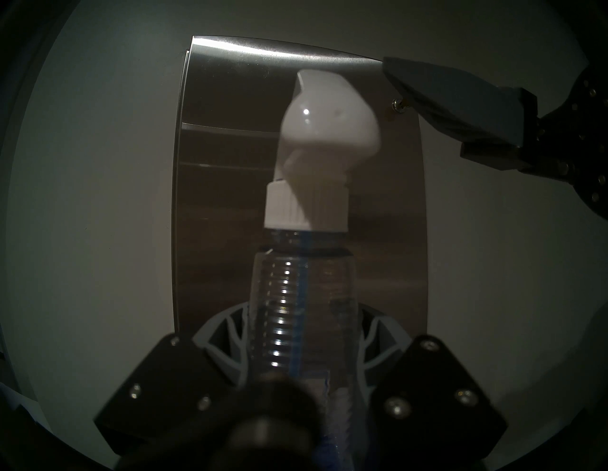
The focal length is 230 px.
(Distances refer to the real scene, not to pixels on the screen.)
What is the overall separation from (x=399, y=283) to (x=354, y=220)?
0.325 ft

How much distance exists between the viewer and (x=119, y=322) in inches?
9.96

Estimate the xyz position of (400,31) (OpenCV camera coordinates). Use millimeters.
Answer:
(186, -394, 370)

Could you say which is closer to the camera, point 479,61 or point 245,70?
point 245,70

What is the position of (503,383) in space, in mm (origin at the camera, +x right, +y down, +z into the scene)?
(446, 327, 405)

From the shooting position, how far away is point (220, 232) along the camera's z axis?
0.778ft

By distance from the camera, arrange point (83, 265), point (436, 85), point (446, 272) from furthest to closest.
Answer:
1. point (446, 272)
2. point (83, 265)
3. point (436, 85)

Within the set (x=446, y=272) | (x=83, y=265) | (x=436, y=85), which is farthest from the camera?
(x=446, y=272)

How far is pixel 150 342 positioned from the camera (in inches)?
10.26

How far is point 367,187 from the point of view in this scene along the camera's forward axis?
0.278 m

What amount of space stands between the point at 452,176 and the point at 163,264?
0.471 m

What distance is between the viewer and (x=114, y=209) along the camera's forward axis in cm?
25.6

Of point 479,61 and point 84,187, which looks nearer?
point 84,187

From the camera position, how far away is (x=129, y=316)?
25.6cm

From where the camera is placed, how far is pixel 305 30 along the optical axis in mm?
325

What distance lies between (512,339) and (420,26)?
2.259ft

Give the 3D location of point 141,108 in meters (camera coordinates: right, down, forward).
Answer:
(-0.212, -0.168, 0.264)

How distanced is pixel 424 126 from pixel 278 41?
271mm

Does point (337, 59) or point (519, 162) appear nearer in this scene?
point (519, 162)

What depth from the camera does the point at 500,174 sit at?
1.356 ft

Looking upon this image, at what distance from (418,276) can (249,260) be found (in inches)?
8.46

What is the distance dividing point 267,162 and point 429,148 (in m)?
0.288

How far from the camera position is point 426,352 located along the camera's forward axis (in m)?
0.070
